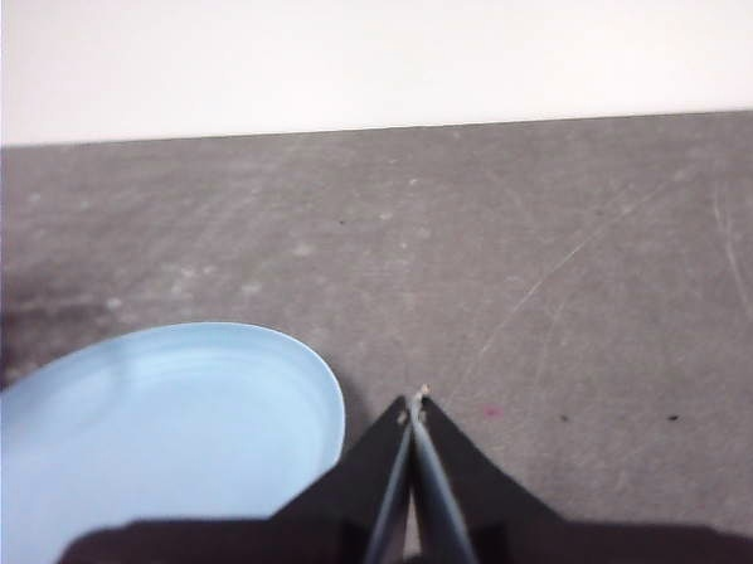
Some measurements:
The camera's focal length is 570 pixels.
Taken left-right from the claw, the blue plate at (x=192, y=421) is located 12.1 cm left.
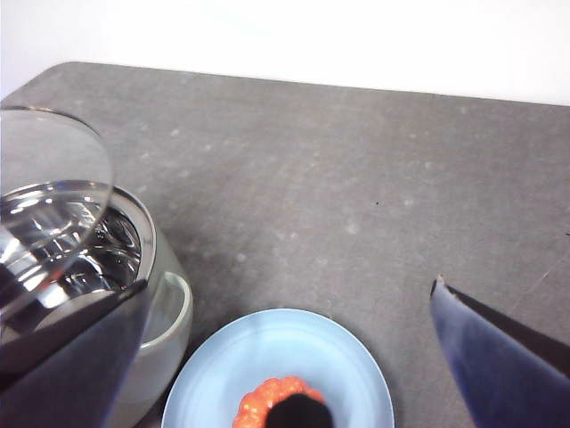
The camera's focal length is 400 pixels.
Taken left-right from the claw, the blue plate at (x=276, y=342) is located 1.6 cm left.
